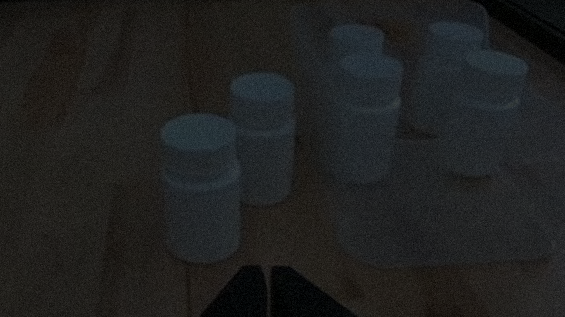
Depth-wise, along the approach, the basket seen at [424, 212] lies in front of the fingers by 5.4 inches.
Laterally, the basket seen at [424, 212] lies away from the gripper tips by 3.3 inches right.
